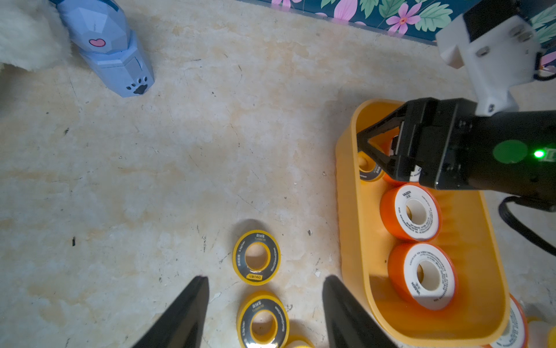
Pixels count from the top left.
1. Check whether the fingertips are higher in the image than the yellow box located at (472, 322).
yes
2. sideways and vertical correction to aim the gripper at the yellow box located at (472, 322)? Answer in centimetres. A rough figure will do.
20 to the right, then 12 down
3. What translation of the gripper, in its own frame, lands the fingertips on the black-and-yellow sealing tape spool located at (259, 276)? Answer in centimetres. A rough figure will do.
1 to the left, then 10 down, then 8 forward
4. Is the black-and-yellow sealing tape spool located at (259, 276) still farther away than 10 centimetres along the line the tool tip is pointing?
no
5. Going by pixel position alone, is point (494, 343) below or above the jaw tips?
below
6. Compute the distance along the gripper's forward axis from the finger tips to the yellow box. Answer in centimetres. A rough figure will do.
5
